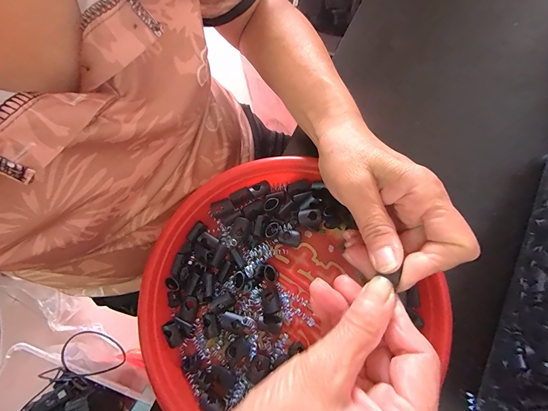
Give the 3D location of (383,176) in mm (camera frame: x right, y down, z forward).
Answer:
(68, -18, 178)

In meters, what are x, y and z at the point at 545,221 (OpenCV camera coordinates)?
(0.220, 0.013, 0.235)

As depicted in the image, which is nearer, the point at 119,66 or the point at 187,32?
the point at 119,66

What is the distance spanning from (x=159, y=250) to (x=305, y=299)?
0.134 m

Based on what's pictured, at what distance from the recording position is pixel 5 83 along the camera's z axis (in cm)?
15.5

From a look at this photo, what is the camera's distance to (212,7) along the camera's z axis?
27.4 centimetres

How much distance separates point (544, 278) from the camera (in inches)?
8.25

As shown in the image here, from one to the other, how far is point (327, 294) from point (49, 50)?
21.8cm

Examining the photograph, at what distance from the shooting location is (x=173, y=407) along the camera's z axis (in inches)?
8.58

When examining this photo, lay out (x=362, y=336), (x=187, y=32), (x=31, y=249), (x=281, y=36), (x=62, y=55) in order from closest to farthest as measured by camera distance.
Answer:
(x=362, y=336) → (x=62, y=55) → (x=31, y=249) → (x=187, y=32) → (x=281, y=36)

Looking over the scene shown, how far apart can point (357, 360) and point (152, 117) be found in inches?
8.48

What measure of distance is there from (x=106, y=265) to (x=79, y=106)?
18.4 centimetres

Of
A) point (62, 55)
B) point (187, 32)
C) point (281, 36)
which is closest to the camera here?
point (62, 55)

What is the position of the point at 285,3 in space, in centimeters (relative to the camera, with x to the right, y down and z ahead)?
(1.2, -21.1, 29.8)

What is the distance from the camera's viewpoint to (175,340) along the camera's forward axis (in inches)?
9.36

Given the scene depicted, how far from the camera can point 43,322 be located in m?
0.989

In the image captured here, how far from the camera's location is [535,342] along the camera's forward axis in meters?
0.194

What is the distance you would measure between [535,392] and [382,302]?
124mm

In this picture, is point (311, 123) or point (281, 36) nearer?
point (311, 123)

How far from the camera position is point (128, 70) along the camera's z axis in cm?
20.2

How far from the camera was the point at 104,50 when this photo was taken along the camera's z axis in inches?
6.88

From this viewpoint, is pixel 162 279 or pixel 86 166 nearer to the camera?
pixel 86 166

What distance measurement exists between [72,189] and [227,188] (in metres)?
0.117
